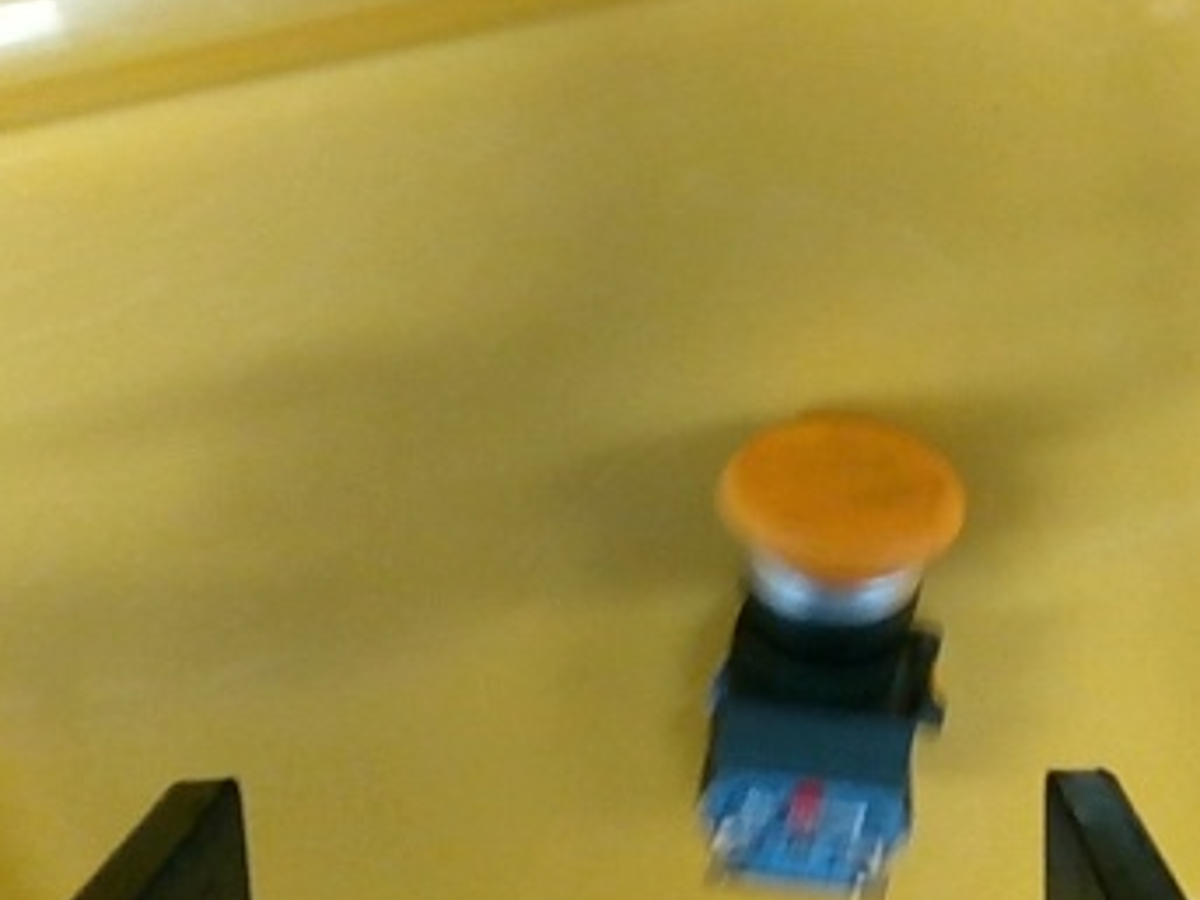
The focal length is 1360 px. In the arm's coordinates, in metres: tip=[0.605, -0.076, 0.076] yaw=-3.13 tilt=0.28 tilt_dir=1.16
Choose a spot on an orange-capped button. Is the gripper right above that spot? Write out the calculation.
Orange-capped button: at (830, 667)
Spot straight below the gripper: (723, 473)
Error right in the picture ≈ 0.020 m
Error up in the picture ≈ -0.020 m
Picture right, in the arm's axes = (cos(yaw), sin(yaw)) = (cos(-3.13), sin(-3.13)) = (-1.000, -0.012)
Picture up, in the arm's axes = (-sin(yaw), cos(yaw)) = (0.012, -1.000)
Move = error right × picture right + error up × picture up = 0.020 × (-1.000, -0.012) + (-0.020) × (0.012, -1.000) = (-0.020, 0.020) m
New position = tip + move = (0.605, -0.076) + (-0.020, 0.020) = (0.585, -0.056) m
Distance to move = √((-0.020)² + 0.020²) = 0.028 m
Lined up (within 0.02 m)? 0.028 ≥ 0.02, so no
